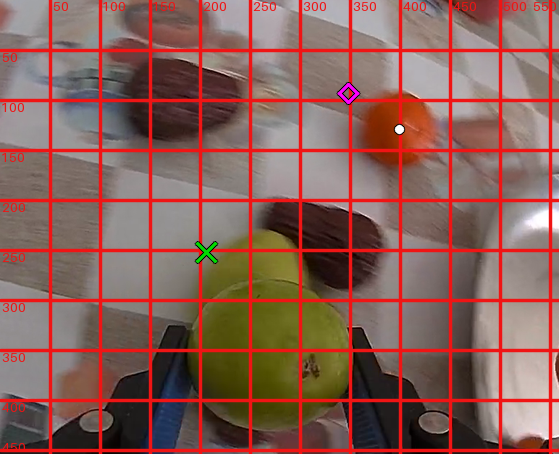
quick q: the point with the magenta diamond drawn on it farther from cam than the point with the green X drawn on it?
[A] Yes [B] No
[A]
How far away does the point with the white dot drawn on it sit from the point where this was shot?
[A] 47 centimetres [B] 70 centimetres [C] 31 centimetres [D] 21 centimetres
[D]
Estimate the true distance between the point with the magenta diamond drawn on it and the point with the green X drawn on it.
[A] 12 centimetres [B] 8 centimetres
[A]
